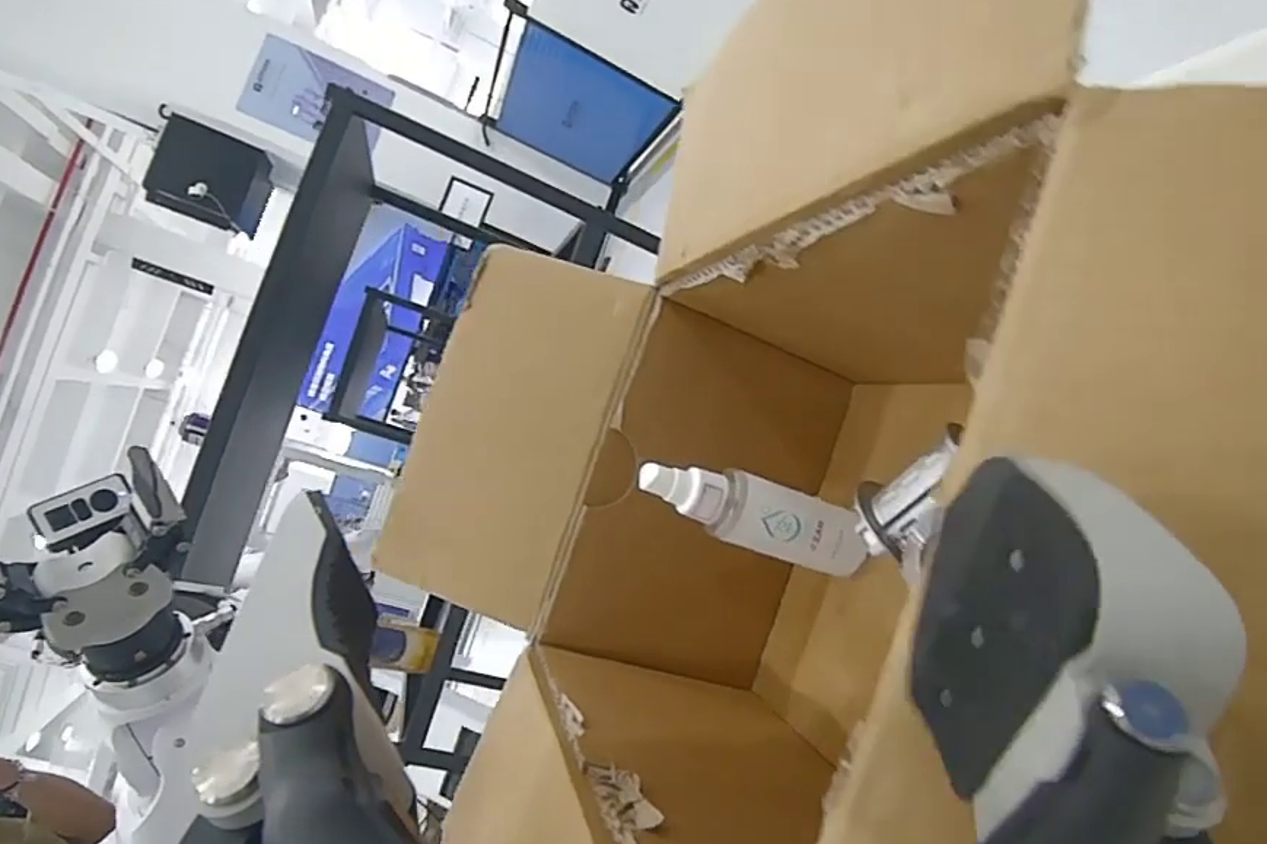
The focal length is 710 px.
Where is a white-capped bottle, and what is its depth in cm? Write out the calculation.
Pixel: (741, 509)
Endpoints: (742, 547), (765, 480)
Size in pixels = √((765 − 742)² + (547 − 480)²) = 71 px
True size ≈ 3.7 cm
Distance from the camera = focal length × true size / size in pixels = 710 × 3.7 / 71 = 37.0 cm
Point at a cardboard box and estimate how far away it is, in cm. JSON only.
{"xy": [884, 194], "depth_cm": 21.6}
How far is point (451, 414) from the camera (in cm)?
45.0
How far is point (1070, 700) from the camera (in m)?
0.07
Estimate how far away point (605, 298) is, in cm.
43.1
